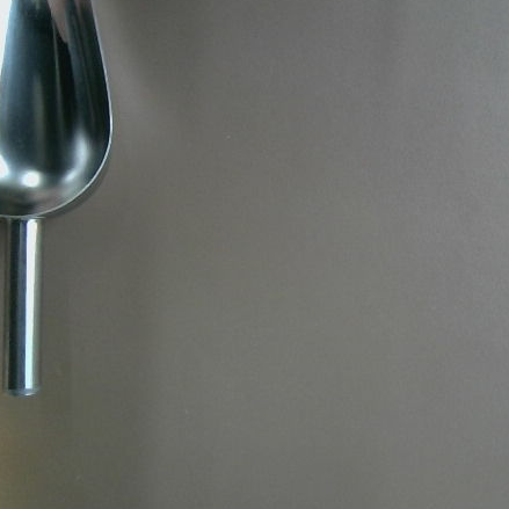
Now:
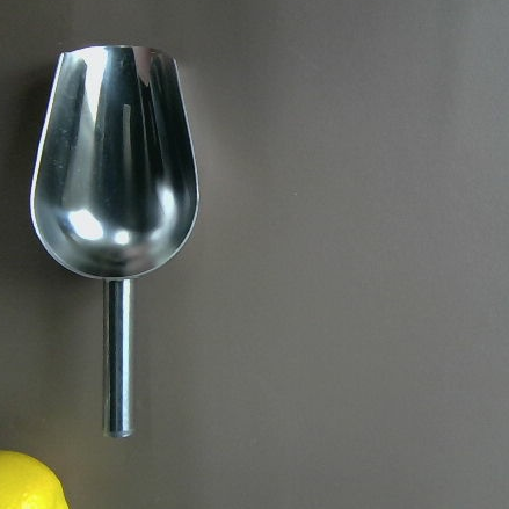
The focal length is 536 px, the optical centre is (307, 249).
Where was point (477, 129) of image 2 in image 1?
[423, 69]
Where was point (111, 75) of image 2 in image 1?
[20, 4]
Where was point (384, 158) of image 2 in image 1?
[323, 99]
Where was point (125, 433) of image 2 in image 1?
[29, 391]
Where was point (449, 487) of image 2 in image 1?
[400, 462]
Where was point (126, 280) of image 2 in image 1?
[31, 219]
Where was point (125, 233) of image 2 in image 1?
[35, 175]
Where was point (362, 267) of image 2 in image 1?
[301, 218]
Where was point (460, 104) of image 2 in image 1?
[405, 42]
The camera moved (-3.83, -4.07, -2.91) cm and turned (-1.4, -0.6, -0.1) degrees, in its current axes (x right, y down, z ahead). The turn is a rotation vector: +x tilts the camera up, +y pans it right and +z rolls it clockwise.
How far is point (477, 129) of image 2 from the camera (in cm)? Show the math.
In image 1: (423, 69)
Lens distortion: small
With the camera's turn undone = (423, 69) rotated by (1.4, 0.6, 0.1) degrees = (430, 54)
Shift in y = 54 − 129 = -75 px
Pixels from centre = 54 − 249 = -195 px
Depth = (focal length × move down − pixels from centre × move ahead) / shift = (536 × (-4.07) − (-195) × (-2.91)) / (-75) = (-2181.52 − 567.45) / (-75) = -2748.97 / (-75) = 36.7 cm
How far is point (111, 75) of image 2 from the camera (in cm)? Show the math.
In image 1: (20, 4)
Lens distortion: small
With the camera's turn undone = (20, 4) rotated by (1.4, 0.6, 0.1) degrees = (24, -11)
Shift in x = 24 − 111 = -87 px
Pixels from centre = 24 − 307 = -283 px
Depth = (focal length × move right − pixels from centre × move ahead) / shift = (536 × (-3.83) − (-283) × (-2.91)) / (-87) = (-2052.88 − 823.53) / (-87) = -2876.41 / (-87) = 33.1 cm
